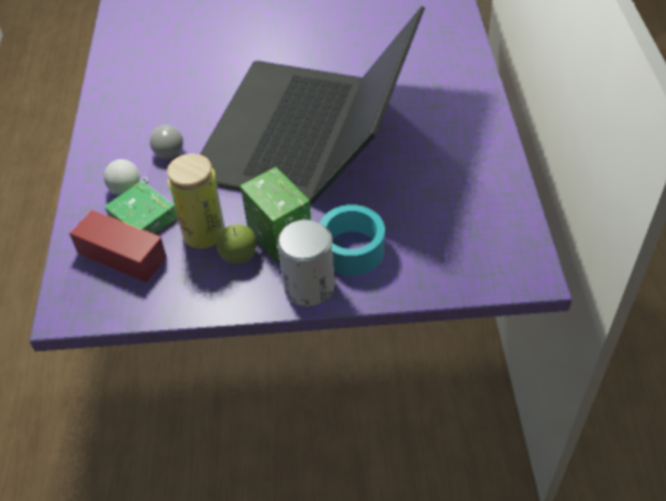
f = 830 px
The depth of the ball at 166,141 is 1.3 metres.
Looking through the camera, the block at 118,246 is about 1.2 metres away.
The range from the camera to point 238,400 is 1.9 metres.
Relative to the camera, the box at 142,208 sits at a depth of 1.3 metres.
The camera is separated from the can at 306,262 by 1.1 metres.
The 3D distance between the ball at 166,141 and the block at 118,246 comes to 0.2 metres.
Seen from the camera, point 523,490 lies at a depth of 1.8 metres.
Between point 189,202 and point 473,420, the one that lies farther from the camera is point 473,420.
